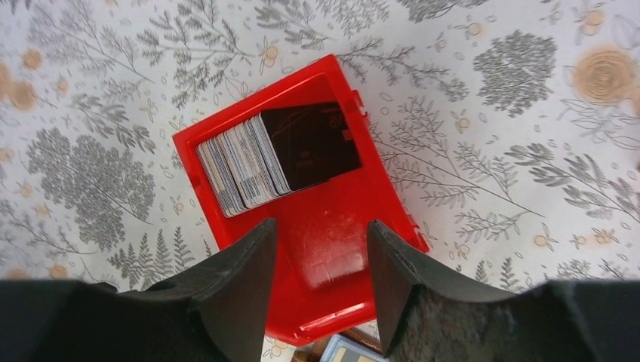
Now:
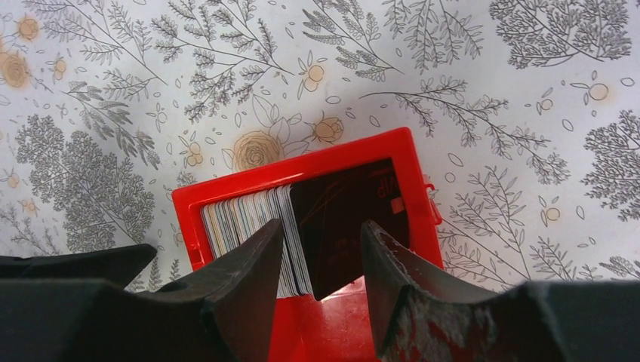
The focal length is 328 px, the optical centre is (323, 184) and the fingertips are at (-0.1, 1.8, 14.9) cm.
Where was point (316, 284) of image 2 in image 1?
[290, 182]
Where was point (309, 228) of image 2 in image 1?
[278, 141]
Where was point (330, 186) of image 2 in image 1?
[292, 114]
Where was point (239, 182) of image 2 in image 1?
[222, 118]
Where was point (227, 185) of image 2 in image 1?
[213, 123]
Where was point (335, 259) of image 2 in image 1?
[302, 164]
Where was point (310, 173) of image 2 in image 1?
[272, 98]
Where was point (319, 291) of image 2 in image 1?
[294, 185]
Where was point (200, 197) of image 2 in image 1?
[194, 135]
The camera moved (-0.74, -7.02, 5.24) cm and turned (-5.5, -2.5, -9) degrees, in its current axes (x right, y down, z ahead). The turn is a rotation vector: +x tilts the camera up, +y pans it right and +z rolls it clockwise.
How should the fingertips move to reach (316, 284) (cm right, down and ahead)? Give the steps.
Same point in image 1: (290, 182)
Lens distortion: small
With the camera's turn undone = (290, 182) rotated by (5.5, 2.5, 9) degrees = (307, 147)
Shift in y = 147 - 284 = -137 px
Pixels from centre = 147 - 184 = -37 px
Depth = (focal length * move down - pixels from centre * move ahead) / shift = (328 * (-7.02) - (-37) * 5.24) / (-137) = (-2302.56 - (-193.88)) / (-137) = -2108.68 / (-137) = 15.4 cm
Right of the camera = (x - centre x) * depth / focal length = (316 - 323) * 15.4 / 328 = -0.3 cm
Down from the camera = (y - centre y) * depth / focal length = (284 - 184) * 15.4 / 328 = 4.7 cm
From the fingertips = (right, down, depth) - fingertips = (-0.3, 4.7, 15.4) - (-0.1, 1.8, 14.9) = (-0.2, 2.9, 0.5) cm
Between the fingers? no
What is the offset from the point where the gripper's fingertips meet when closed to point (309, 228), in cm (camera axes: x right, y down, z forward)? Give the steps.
Same point in image 1: (278, 141)
Lens distortion: small
With the camera's turn undone = (278, 141) rotated by (5.5, 2.5, 9) degrees = (302, 103)
Shift in y = 103 - 228 = -125 px
Pixels from centre = 103 - 184 = -81 px
Depth = (focal length * move down - pixels from centre * move ahead) / shift = (328 * (-7.02) - (-81) * 5.24) / (-125) = (-2302.56 - (-424.44)) / (-125) = -1878.12 / (-125) = 15.0 cm
Right of the camera = (x - centre x) * depth / focal length = (309 - 323) * 15.0 / 328 = -0.6 cm
Down from the camera = (y - centre y) * depth / focal length = (228 - 184) * 15.0 / 328 = 2.0 cm
From the fingertips = (right, down, depth) - fingertips = (-0.6, 2.0, 15.0) - (-0.1, 1.8, 14.9) = (-0.5, 0.2, 0.1) cm
Between the fingers? yes
